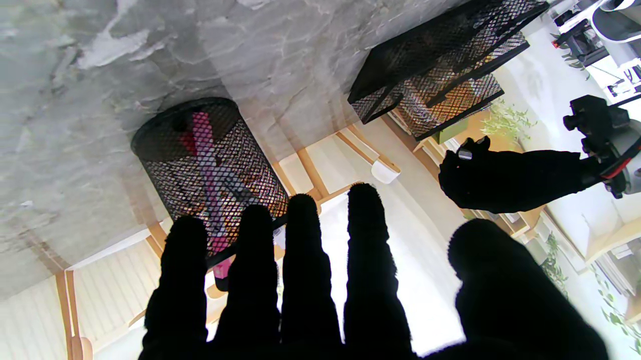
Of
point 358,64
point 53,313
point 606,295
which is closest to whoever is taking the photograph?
point 358,64

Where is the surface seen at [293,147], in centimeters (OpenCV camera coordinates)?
(-3.4, -5.8, 45.7)

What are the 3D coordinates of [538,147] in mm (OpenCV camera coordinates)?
(528, -83, 637)

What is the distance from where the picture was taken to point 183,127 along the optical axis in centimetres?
17.7

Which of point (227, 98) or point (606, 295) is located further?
point (606, 295)

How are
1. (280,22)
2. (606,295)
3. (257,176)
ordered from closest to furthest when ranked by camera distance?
(280,22)
(257,176)
(606,295)

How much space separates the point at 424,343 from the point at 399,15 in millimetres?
432

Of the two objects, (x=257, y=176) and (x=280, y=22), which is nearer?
(x=280, y=22)

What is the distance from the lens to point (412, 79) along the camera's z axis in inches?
11.57

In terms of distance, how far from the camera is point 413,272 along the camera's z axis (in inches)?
17.51

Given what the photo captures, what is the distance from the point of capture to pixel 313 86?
0.26 meters

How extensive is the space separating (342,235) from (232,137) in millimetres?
300

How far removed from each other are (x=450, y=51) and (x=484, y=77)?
6.0 cm

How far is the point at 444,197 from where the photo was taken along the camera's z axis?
1.672ft

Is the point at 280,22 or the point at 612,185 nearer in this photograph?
the point at 280,22

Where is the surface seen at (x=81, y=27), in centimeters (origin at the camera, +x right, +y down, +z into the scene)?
(-8.2, -5.5, 9.5)

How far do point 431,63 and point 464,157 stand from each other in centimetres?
12.7

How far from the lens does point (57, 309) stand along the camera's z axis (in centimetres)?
37.8

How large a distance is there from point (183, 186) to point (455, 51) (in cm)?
29.4

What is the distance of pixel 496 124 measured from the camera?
623 millimetres

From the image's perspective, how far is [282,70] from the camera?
0.20 meters

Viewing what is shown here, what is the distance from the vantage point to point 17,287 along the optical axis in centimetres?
33.9

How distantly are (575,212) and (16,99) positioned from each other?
88.0cm
